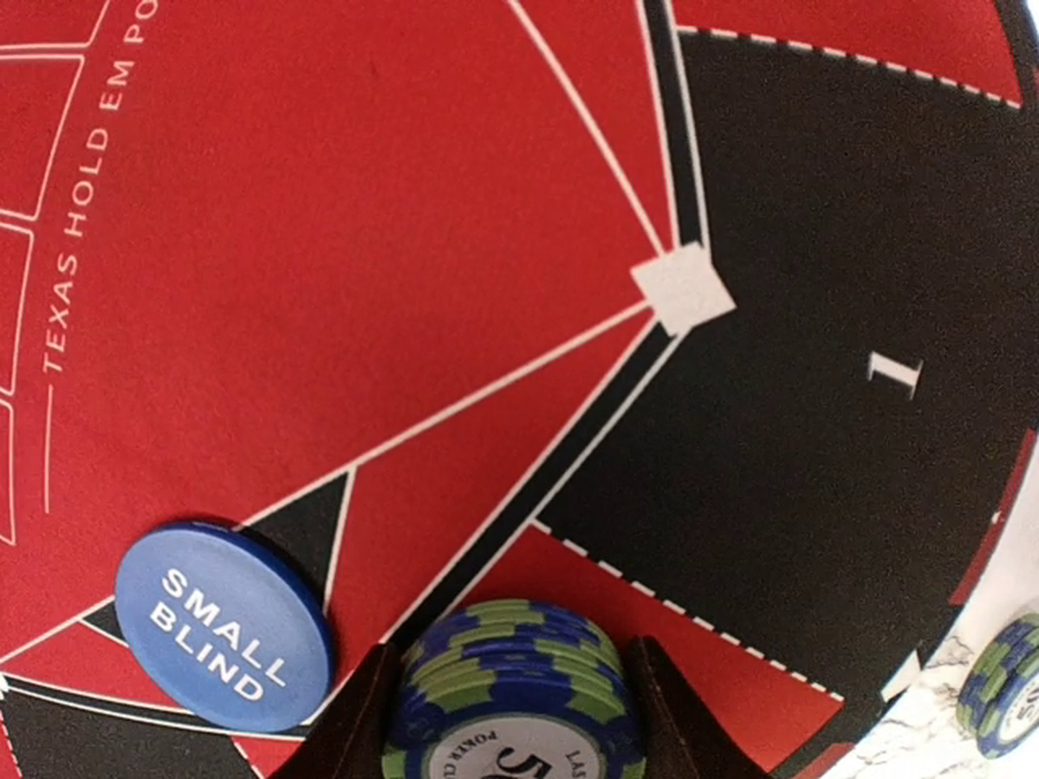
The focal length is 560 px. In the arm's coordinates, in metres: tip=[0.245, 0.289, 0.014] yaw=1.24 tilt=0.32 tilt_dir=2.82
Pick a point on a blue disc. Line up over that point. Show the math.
Blue disc: at (221, 624)
Where the gripper would land: (512, 669)
Gap right in the image ≈ -0.054 m
Gap up in the image ≈ 0.008 m
Image right, in the arm's axes = (cos(yaw), sin(yaw)) = (cos(1.24), sin(1.24)) = (0.325, 0.946)
Image up, in the arm's axes = (-sin(yaw), cos(yaw)) = (-0.946, 0.325)
Move = gap right × image right + gap up × image up = -0.054 × (0.325, 0.946) + 0.008 × (-0.946, 0.325) = (-0.025, -0.048) m
Target = tip + move = (0.245, 0.289) + (-0.025, -0.048) = (0.220, 0.241) m
Length of the move = √((-0.025)² + (-0.048)²) = 0.054 m
Already lined up (within 0.02 m)? 0.054 ≥ 0.02, so no
